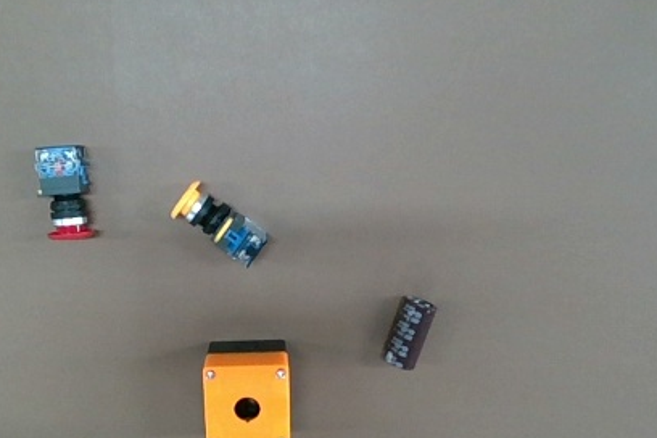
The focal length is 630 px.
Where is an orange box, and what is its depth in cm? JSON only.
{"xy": [248, 416], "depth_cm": 53.8}
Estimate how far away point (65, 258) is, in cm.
55.4
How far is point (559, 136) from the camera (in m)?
0.543
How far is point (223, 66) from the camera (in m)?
0.519
